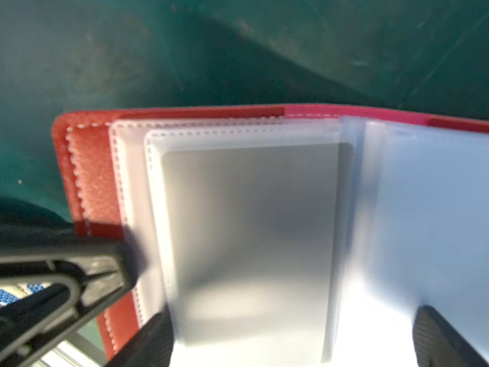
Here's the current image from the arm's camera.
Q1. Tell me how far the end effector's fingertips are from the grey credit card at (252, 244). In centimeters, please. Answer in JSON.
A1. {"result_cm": 3.3}

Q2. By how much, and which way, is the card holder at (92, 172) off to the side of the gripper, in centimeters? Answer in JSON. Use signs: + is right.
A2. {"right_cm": -5.8}

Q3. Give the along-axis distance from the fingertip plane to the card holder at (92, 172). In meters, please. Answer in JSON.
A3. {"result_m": 0.010}

